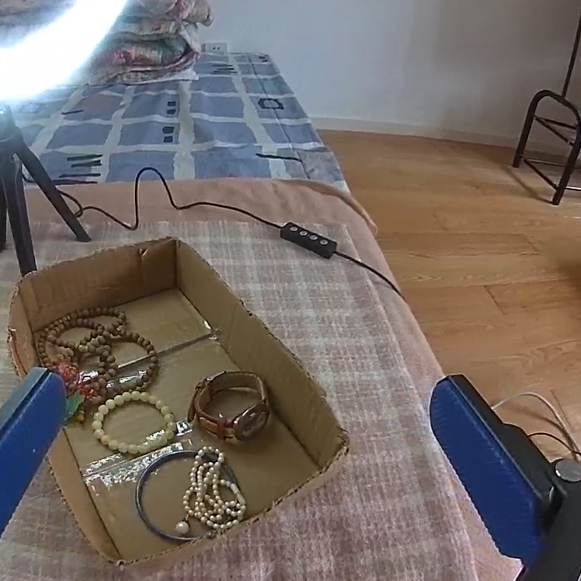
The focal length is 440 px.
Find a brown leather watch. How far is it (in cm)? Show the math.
Pixel: (249, 422)
Edges: (189, 406), (270, 406)
Size in pixels = 270 - 189 = 81 px
Actual size ≈ 6.0 cm
Distance from the camera = focal length · actual size / size in pixels = 440 · 6.0 / 81 = 32.6 cm
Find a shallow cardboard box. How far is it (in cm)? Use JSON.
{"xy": [202, 332], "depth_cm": 39.6}
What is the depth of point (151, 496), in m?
0.263
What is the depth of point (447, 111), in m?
1.758
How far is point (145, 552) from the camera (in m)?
0.229
